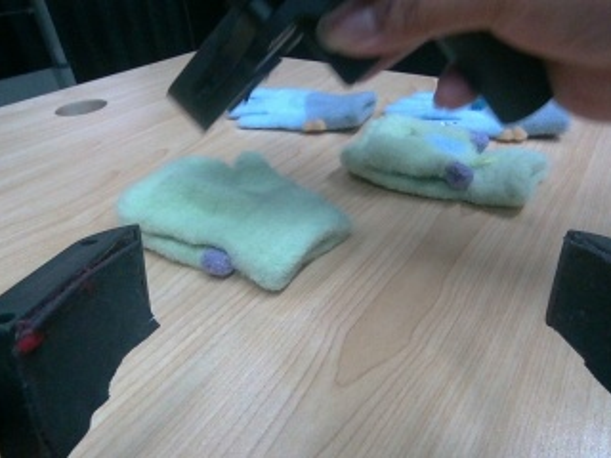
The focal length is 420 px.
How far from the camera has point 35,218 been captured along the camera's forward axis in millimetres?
250

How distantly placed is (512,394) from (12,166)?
356 mm

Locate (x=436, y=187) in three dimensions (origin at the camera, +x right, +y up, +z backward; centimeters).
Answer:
(7.7, 2.4, -24.4)

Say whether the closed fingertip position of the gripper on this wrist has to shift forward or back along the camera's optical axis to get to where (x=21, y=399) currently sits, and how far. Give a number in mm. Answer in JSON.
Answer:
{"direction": "back", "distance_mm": 52}

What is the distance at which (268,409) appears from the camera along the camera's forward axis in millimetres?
141

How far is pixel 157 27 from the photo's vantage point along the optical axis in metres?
1.31

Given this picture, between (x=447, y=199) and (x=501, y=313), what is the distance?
0.09 metres

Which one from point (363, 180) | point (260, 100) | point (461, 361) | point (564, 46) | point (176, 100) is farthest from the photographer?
point (260, 100)

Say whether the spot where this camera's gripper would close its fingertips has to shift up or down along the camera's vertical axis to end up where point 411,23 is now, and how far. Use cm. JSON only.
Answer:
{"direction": "up", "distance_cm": 7.5}

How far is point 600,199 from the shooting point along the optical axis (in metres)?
0.24

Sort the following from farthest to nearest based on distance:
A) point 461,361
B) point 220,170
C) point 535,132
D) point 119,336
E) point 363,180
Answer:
point 535,132
point 363,180
point 220,170
point 461,361
point 119,336

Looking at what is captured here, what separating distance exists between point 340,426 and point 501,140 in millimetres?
254

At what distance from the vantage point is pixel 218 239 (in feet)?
0.64

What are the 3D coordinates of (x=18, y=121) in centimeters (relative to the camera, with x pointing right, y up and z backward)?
(-27.8, 10.4, -40.1)

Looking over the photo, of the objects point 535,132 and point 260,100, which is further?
point 260,100

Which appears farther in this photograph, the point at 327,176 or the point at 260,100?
the point at 260,100

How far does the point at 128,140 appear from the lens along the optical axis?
34.4 cm

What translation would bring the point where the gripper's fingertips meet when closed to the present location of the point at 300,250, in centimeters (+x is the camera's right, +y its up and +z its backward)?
(-1.3, -0.2, -7.4)

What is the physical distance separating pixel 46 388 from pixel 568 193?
0.27 m

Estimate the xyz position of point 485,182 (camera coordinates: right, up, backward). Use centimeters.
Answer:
(10.2, 2.6, -23.3)

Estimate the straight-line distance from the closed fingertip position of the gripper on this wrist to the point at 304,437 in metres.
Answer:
0.06

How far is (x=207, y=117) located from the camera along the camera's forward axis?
7.12 inches

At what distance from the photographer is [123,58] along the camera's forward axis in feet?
4.57

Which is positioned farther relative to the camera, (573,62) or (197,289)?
(197,289)

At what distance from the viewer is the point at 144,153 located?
0.32 metres

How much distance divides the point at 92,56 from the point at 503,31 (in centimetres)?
158.7

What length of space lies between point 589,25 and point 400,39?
0.180 feet
